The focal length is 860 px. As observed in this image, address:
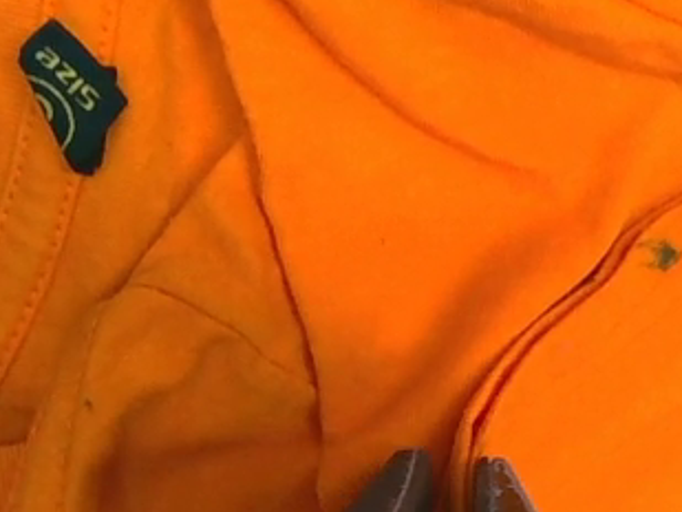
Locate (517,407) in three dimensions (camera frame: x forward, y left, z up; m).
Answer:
(0.159, -0.033, -0.029)

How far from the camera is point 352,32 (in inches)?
5.94

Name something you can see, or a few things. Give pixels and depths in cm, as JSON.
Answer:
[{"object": "black size label", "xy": [73, 93], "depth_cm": 14.3}, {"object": "orange t-shirt", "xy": [508, 124], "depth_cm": 16.3}]

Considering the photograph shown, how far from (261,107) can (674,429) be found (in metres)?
0.111

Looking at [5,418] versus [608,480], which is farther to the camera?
[608,480]

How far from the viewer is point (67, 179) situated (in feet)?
0.483

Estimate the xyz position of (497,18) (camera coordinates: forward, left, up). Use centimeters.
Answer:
(15.7, -2.9, 4.3)

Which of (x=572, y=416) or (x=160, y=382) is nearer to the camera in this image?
(x=160, y=382)

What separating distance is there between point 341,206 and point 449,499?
56 mm

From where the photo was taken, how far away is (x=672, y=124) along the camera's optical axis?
0.168 m

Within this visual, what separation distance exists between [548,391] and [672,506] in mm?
53

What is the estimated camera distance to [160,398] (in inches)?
5.68

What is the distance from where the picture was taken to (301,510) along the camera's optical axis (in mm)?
157

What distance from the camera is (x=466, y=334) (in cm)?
15.9

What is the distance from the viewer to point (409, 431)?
0.156 m

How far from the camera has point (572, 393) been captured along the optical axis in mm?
163

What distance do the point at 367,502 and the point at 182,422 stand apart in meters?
0.044
